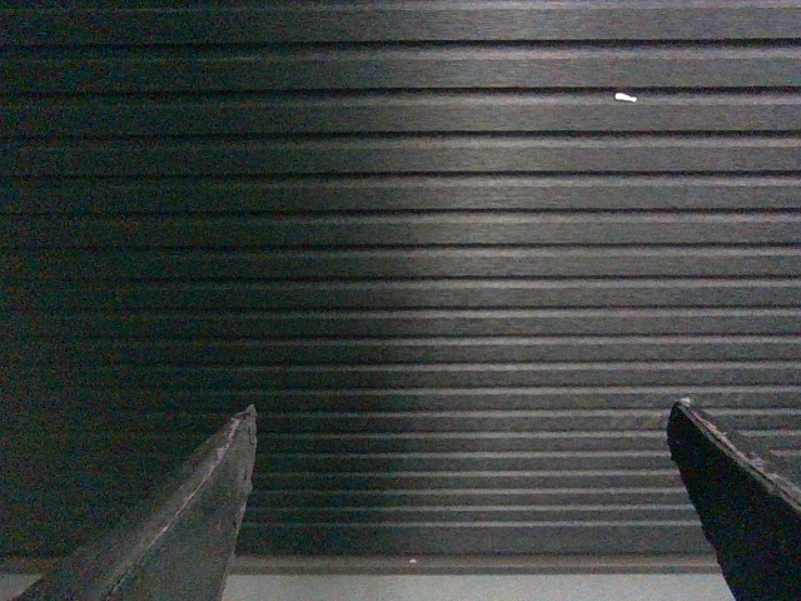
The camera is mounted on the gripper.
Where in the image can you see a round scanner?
I don't see a round scanner.
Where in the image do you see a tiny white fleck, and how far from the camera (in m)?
column 626, row 95, 0.27 m
